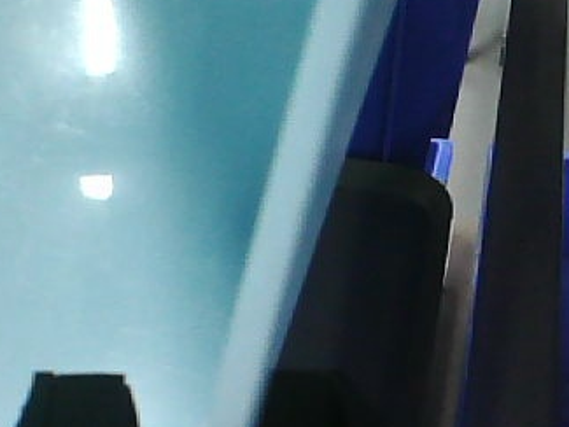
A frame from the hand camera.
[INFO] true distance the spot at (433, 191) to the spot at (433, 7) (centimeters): 12.7
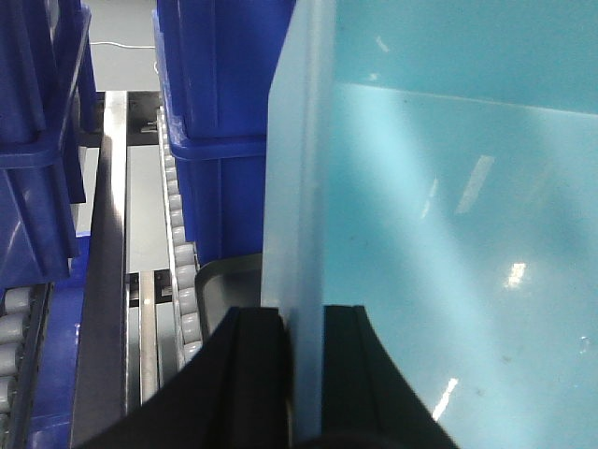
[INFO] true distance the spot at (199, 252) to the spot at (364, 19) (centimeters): 38.8
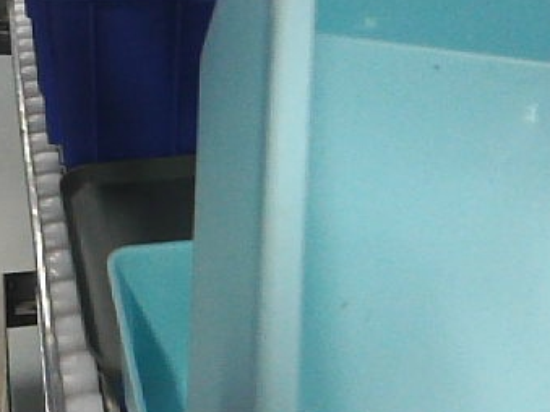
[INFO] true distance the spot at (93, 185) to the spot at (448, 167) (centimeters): 52.0
